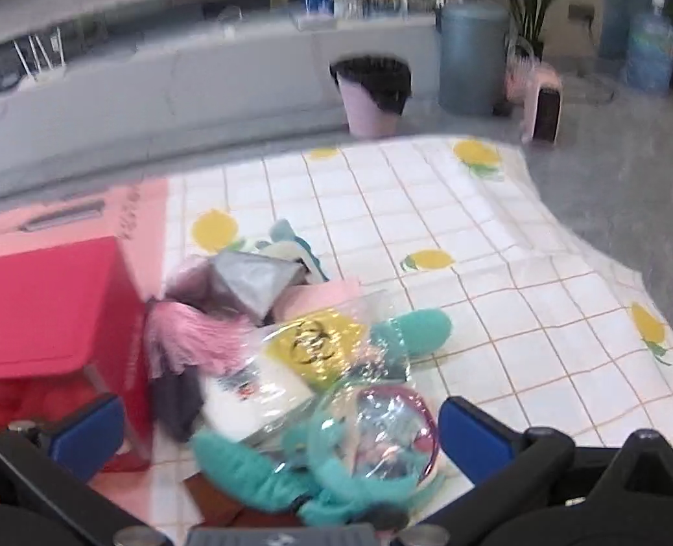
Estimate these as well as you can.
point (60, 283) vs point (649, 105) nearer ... Point (60, 283).
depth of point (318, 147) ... 151 centimetres.
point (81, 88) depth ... 148 centimetres.
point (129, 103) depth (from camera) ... 157 centimetres.
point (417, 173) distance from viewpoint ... 57 centimetres.
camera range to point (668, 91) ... 204 centimetres.
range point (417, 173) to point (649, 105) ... 202 centimetres.
